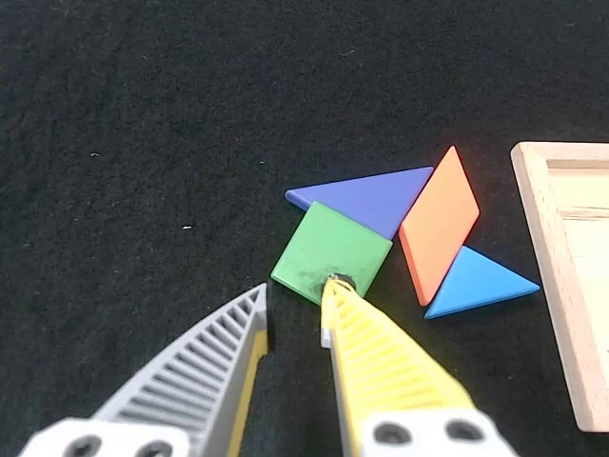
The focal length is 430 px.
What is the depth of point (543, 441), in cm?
15.2
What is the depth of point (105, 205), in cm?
17.8
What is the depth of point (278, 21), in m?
0.225
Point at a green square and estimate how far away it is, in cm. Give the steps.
Position in the image: (328, 243)
Edge pixels: (292, 238), (371, 282)
Size in pixels = √((371 - 292)² + (282 - 238)²) = 90 px
Real size ≈ 3.3 cm
Distance from the camera = focal length × real size / size in pixels = 430 × 3.3 / 90 = 15.8 cm
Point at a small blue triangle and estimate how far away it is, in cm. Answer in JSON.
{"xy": [477, 281], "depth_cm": 16.7}
